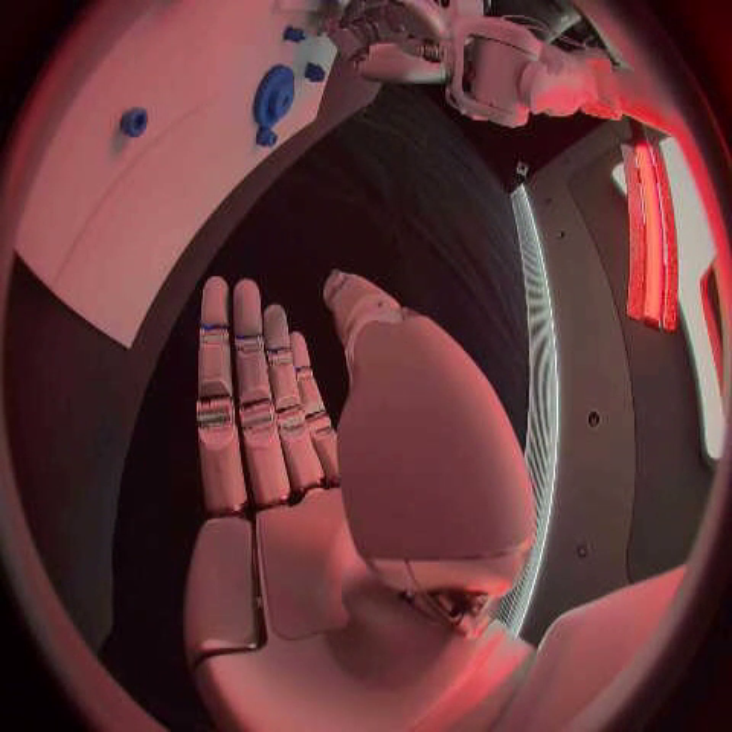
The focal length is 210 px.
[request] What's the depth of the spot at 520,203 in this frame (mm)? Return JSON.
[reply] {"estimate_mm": 1739}
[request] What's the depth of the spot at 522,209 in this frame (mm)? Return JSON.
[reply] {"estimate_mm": 1690}
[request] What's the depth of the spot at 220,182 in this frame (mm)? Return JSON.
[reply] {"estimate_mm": 160}
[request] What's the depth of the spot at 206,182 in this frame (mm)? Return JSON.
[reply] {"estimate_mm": 140}
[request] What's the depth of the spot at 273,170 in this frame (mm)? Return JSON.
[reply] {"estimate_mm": 261}
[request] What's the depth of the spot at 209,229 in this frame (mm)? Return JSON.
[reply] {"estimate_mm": 192}
